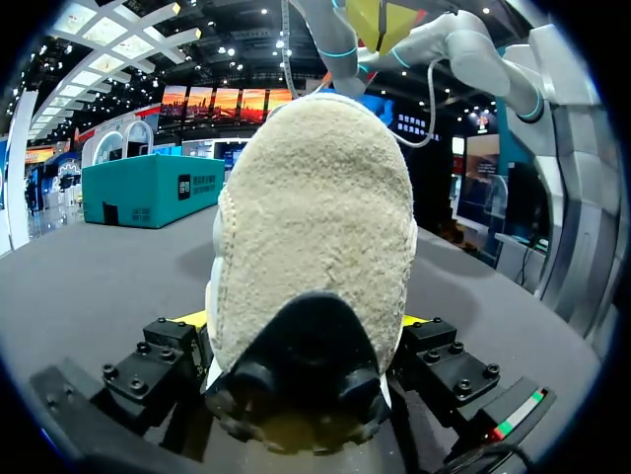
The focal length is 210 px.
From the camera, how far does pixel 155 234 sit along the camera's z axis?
29.2 centimetres

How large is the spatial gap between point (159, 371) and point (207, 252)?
0.220 m

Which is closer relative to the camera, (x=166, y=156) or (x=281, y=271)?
(x=281, y=271)

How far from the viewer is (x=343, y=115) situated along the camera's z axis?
0.067 meters

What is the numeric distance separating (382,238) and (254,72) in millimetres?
6053

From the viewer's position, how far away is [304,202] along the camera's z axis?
0.213ft

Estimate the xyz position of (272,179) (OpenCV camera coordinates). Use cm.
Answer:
(-1.1, -1.8, 6.6)

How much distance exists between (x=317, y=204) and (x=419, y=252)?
0.320m

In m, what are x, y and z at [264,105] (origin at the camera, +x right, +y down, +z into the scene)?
(-1.098, -3.308, 4.513)

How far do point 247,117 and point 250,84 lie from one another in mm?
978

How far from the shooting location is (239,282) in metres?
0.063

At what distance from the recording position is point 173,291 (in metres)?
0.156

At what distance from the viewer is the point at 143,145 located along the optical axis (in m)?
4.278

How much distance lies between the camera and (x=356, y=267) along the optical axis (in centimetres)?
6.4

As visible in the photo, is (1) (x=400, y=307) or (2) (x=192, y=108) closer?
(1) (x=400, y=307)

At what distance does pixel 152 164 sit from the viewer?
0.282 meters

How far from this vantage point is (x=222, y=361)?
0.063m

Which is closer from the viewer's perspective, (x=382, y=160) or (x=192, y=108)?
(x=382, y=160)

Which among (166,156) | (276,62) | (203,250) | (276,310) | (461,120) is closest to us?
(276,310)

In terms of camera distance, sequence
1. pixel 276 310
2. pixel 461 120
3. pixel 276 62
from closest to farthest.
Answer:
pixel 276 310 → pixel 461 120 → pixel 276 62

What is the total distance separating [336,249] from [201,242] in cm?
27.5

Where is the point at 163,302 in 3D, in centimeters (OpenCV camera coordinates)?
(-12.2, 5.7, 13.8)

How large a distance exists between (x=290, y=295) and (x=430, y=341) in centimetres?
6.6
